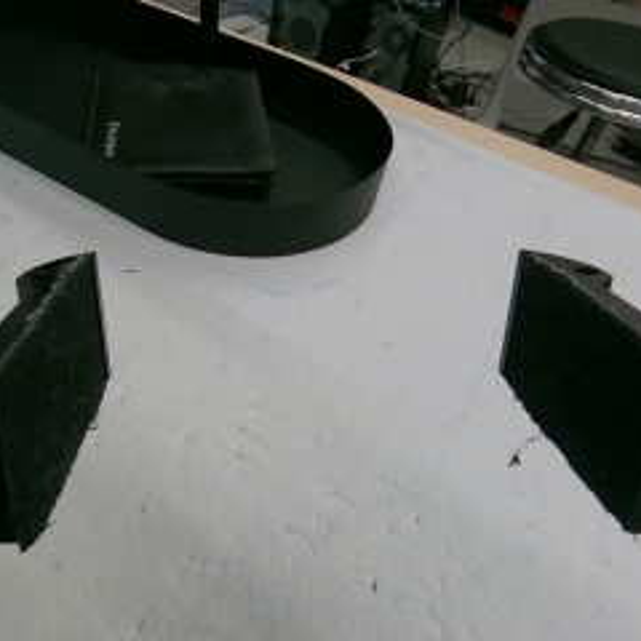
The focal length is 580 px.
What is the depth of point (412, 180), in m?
0.33
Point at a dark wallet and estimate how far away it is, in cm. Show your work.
Location: (177, 118)
Edges: (89, 120), (266, 127)
Apparent size = √((266 - 89)² + (127 - 120)²) = 177 px
Physical size ≈ 9.3 cm
Depth = focal length · physical size / apparent size = 580 · 9.3 / 177 = 30.5 cm
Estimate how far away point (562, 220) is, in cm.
31.8
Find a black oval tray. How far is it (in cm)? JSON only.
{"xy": [6, 60], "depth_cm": 36.9}
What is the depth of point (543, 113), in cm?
190.6
